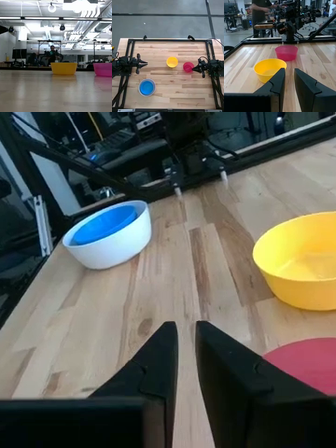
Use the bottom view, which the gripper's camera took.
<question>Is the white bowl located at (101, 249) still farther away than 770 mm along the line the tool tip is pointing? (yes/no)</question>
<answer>no</answer>
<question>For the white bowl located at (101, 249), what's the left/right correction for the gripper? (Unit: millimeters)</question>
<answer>Something like 110 mm left.</answer>
